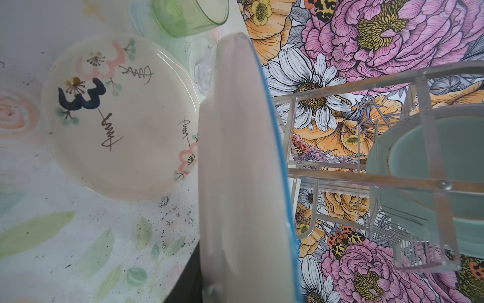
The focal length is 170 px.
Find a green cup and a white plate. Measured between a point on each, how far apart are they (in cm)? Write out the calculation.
Green cup: pixel (184, 17), depth ≈ 22.6 cm
White plate: pixel (123, 139), depth ≈ 21.7 cm
Gap in the image plane ≈ 17.0 cm
Depth gap = 22.6 − 21.7 = 0.9 cm
Distance = √(gap in the image plane² + depth gap²) = √(17.0² + 0.9²) = 17.0 cm
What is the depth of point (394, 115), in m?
0.53
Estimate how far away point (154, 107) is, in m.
0.25
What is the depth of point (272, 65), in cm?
55.7
